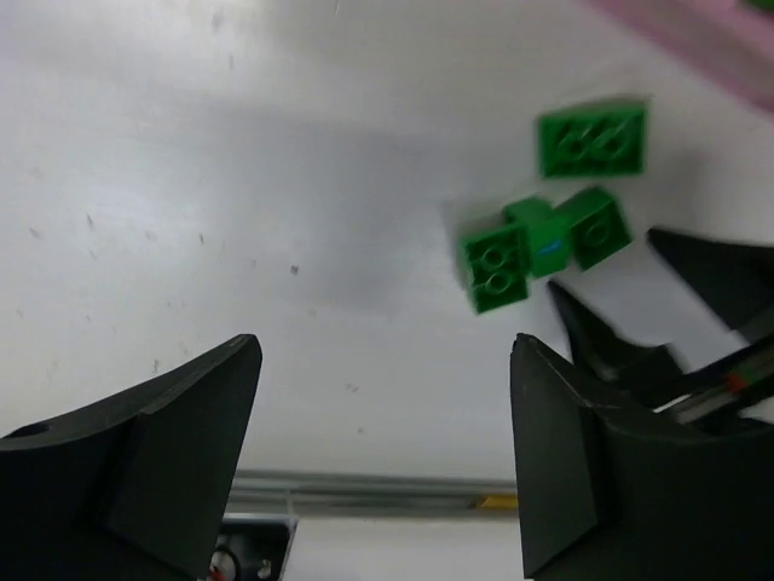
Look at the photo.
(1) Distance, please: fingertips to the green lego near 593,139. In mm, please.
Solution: 160 mm away.
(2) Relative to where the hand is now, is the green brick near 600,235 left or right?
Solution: Should be right.
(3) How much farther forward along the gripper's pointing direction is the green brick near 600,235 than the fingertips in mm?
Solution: 106 mm forward.
